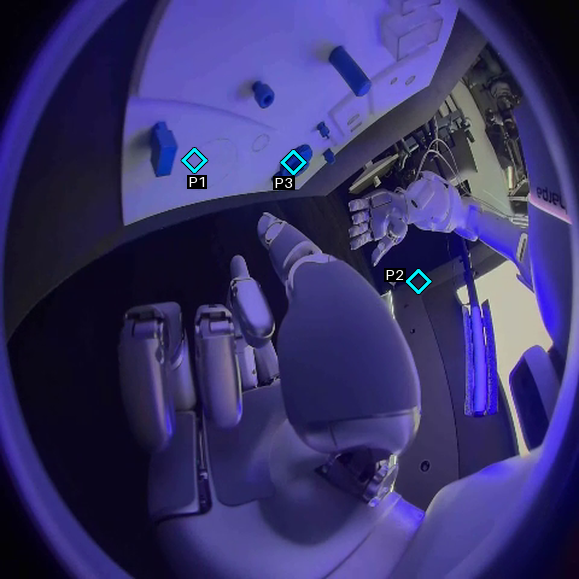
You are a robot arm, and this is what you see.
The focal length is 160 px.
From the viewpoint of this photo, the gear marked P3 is 0.23 meters away.
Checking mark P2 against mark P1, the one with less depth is mark P1.
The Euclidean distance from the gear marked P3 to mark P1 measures 0.16 meters.
